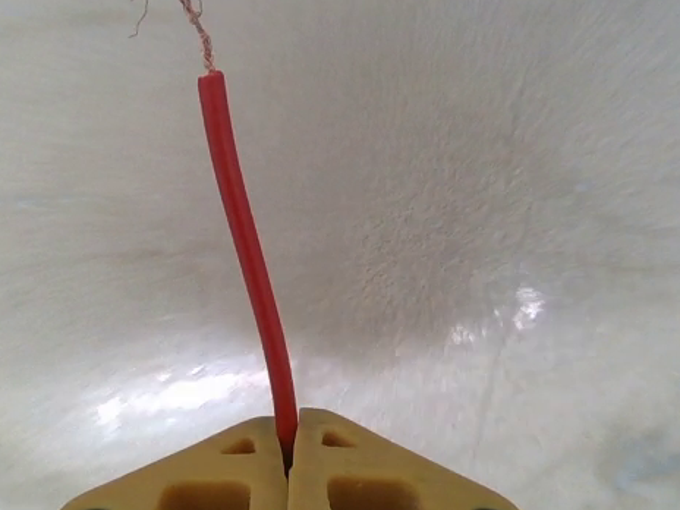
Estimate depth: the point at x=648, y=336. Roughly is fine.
12 cm.
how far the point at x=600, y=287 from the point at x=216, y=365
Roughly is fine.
Close to 8 cm.
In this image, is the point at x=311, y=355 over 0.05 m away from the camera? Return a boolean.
true
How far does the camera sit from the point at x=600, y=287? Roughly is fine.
The depth is 11 cm.
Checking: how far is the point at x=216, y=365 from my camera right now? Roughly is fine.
Somewhere near 12 cm.
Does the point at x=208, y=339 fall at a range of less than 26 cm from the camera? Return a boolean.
true
